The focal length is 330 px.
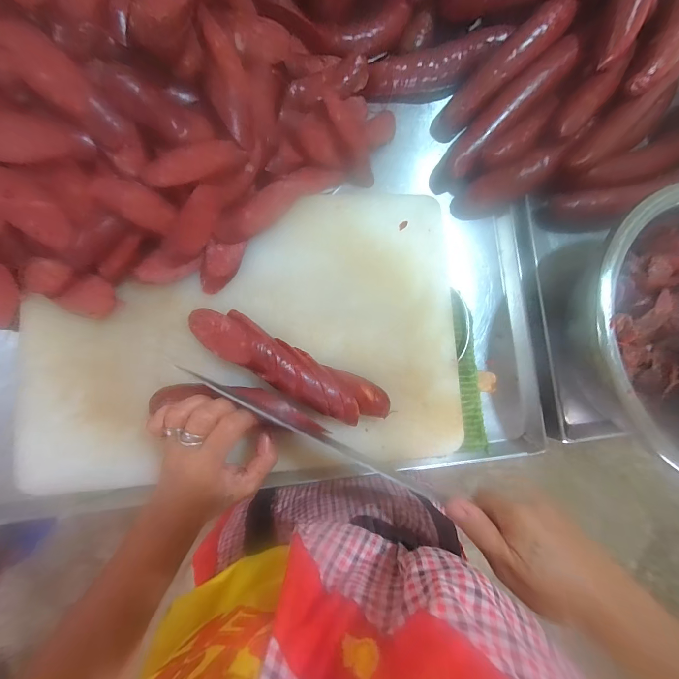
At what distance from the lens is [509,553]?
0.239 meters

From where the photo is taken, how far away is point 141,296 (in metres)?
0.329

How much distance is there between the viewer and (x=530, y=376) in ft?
1.284

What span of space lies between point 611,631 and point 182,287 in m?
0.436

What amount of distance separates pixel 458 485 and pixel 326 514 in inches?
41.78

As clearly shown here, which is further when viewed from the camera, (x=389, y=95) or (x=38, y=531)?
(x=38, y=531)

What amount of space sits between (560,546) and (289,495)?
281 millimetres

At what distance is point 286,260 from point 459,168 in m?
0.229

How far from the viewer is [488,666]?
0.141 metres

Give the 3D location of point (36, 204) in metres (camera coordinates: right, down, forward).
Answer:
(-0.267, -0.119, 0.291)

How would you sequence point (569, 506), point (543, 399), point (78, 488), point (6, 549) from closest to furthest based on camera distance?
1. point (78, 488)
2. point (543, 399)
3. point (6, 549)
4. point (569, 506)

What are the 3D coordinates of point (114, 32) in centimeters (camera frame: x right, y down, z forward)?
(-18.5, -25.2, 27.1)

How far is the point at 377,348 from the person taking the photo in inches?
14.01

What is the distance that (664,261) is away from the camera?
343 mm

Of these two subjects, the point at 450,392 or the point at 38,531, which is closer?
the point at 450,392

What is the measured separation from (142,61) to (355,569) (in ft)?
1.452

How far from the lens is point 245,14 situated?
0.336 m

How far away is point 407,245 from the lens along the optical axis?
371 millimetres

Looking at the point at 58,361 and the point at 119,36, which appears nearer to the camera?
the point at 119,36

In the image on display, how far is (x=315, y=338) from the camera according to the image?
35.2cm

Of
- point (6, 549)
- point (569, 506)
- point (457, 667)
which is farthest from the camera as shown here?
point (569, 506)

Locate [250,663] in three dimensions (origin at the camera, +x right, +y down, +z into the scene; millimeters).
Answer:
(-42, 154, 157)

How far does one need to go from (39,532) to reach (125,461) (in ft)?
3.137
